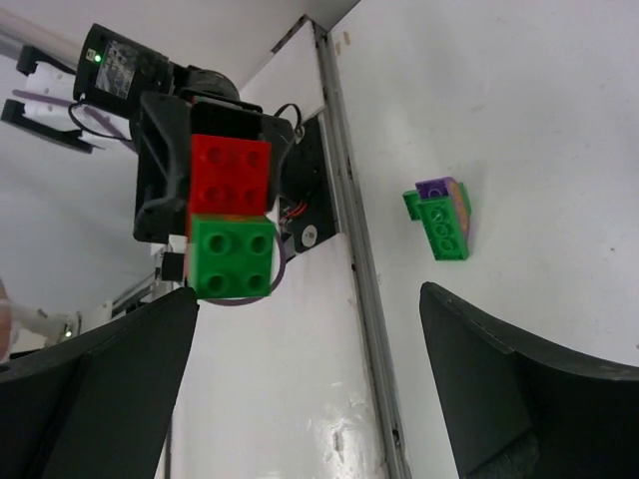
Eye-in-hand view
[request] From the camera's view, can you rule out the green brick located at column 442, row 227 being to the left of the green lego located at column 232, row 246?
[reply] Yes.
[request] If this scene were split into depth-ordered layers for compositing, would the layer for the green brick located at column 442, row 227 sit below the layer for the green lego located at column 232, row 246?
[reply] Yes.
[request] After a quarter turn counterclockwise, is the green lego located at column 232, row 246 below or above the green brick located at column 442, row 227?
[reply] Below.
